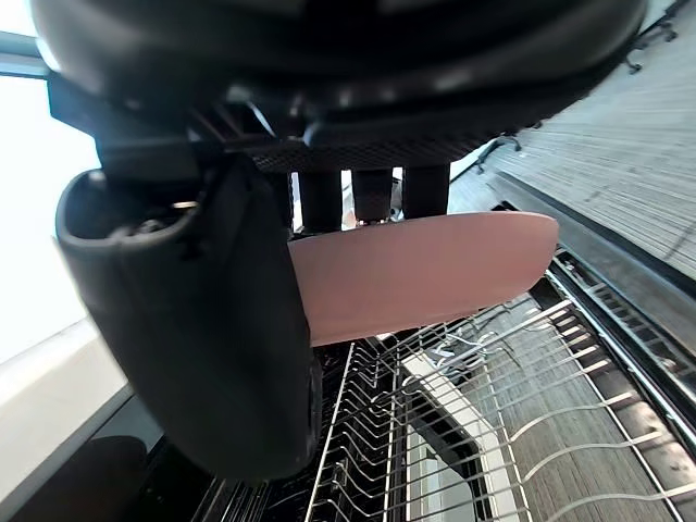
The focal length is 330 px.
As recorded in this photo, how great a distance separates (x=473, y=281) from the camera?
0.302 ft

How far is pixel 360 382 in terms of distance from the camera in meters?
0.543

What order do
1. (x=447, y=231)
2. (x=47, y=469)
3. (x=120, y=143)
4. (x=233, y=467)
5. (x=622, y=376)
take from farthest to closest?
(x=622, y=376) > (x=47, y=469) > (x=447, y=231) > (x=233, y=467) > (x=120, y=143)

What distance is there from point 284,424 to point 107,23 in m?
0.069

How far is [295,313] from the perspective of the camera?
71mm

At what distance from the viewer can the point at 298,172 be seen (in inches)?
3.49

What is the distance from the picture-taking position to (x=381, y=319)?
0.089m

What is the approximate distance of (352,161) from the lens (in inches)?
2.99

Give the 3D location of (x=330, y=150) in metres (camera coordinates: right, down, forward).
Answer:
(-0.005, -0.025, 0.070)

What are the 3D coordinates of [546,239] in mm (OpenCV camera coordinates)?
(57, -8, 98)

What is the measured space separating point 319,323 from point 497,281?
0.171ft

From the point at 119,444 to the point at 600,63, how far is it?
1.077 feet

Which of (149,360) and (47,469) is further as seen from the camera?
(47,469)

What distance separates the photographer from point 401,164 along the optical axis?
0.080 m

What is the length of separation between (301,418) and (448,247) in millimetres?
56

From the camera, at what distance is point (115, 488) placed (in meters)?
0.226

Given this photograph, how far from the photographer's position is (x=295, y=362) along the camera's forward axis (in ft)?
0.221

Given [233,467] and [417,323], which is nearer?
[233,467]

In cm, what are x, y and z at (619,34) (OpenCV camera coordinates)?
(4.1, -3.5, 4.9)

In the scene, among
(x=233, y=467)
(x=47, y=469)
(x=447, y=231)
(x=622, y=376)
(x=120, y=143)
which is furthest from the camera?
(x=622, y=376)

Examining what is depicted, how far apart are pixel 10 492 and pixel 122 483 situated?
0.212 feet

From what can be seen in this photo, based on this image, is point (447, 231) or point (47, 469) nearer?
point (447, 231)

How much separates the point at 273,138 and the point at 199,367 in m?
0.040
